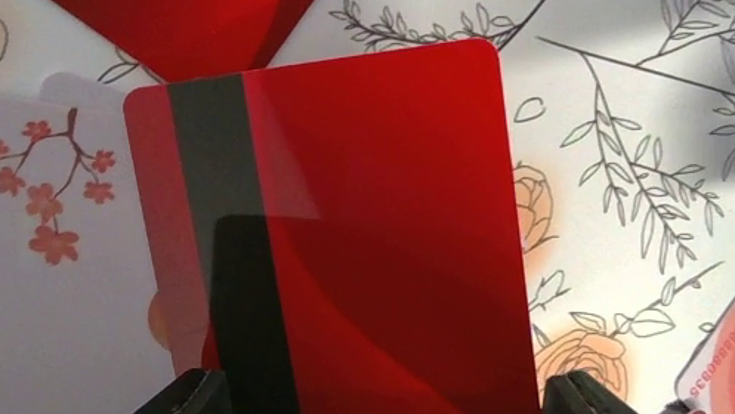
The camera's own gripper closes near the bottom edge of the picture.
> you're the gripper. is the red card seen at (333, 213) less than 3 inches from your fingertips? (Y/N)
Y
